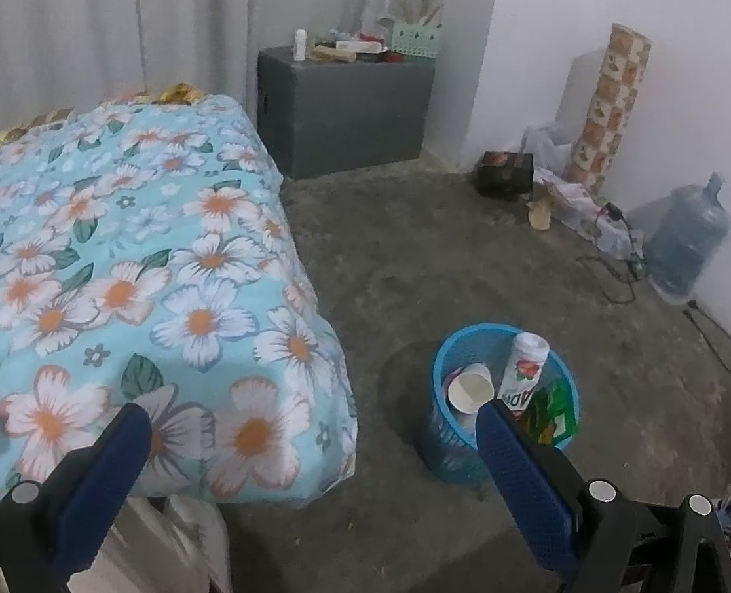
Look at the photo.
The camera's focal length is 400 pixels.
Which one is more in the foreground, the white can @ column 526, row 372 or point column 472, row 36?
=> the white can @ column 526, row 372
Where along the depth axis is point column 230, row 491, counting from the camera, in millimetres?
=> 176 millimetres
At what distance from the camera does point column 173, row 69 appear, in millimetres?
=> 1007 millimetres
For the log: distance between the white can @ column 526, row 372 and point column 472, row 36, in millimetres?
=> 1235 millimetres
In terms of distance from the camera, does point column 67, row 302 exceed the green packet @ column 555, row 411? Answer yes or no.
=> no
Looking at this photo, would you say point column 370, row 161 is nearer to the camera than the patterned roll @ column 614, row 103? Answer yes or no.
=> no
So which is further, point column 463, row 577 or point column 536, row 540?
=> point column 463, row 577
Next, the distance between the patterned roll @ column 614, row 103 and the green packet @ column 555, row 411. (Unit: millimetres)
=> 1150 millimetres
